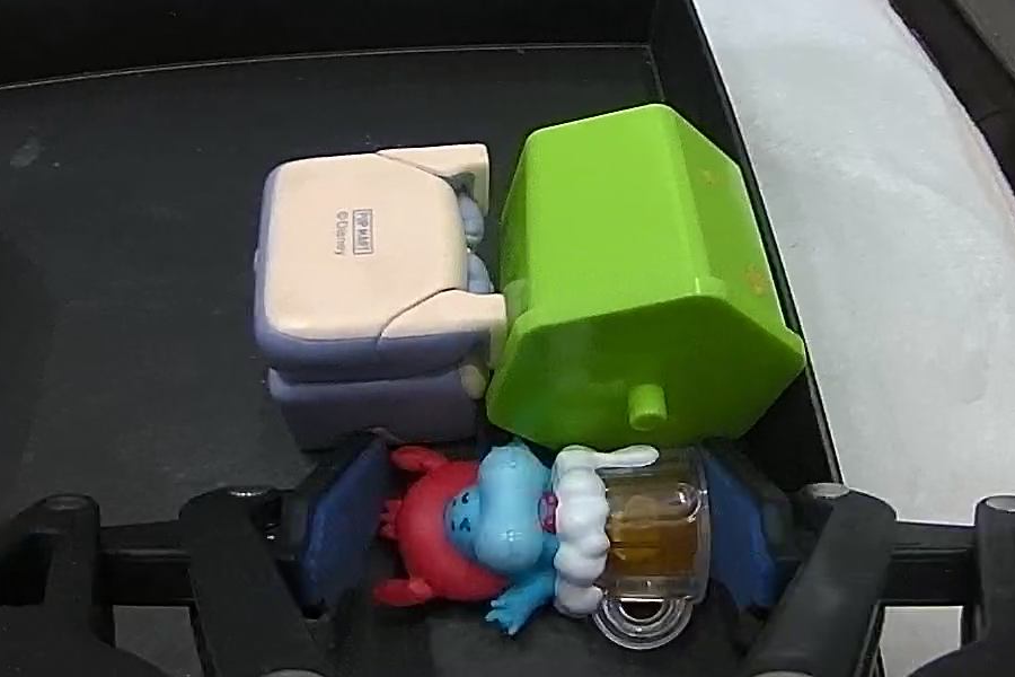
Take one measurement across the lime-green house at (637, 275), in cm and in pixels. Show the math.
Real size ≈ 4.8 cm
Opposite edges: (498, 277), (772, 274)
Size in pixels = sqrt((772 - 498)^2 + (277 - 274)^2) = 274 px
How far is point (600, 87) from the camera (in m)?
0.233
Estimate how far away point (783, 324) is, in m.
0.141
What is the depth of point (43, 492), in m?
0.154
